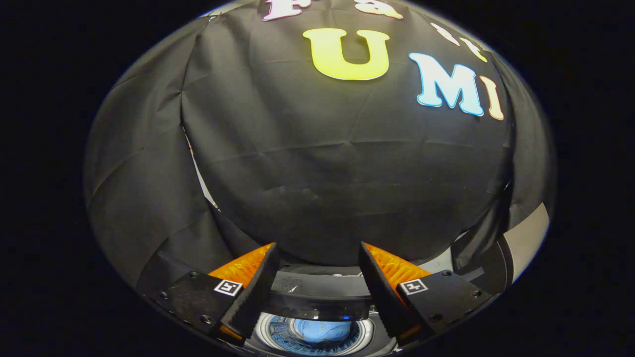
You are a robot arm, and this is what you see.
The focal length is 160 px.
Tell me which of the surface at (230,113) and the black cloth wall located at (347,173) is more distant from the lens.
black cloth wall located at (347,173)
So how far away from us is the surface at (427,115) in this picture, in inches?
19.6
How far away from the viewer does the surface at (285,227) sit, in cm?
74.6
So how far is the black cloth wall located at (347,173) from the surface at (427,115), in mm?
450
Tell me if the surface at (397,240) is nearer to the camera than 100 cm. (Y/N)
Y
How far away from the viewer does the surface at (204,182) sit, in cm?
55.9
